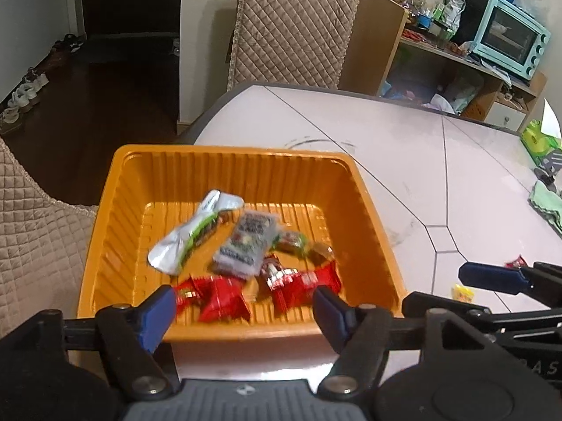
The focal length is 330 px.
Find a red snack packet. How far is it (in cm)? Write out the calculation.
Pixel: (293, 289)
Edges: (272, 297), (338, 275)
Apparent size = √((338 - 272)² + (297 - 275)²) = 70 px
Actual size ≈ 6.7 cm
Distance = focal length × actual size / apparent size = 330 × 6.7 / 70 = 31.6 cm
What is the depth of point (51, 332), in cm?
7.6
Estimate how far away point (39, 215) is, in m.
0.724
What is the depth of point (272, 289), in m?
0.294
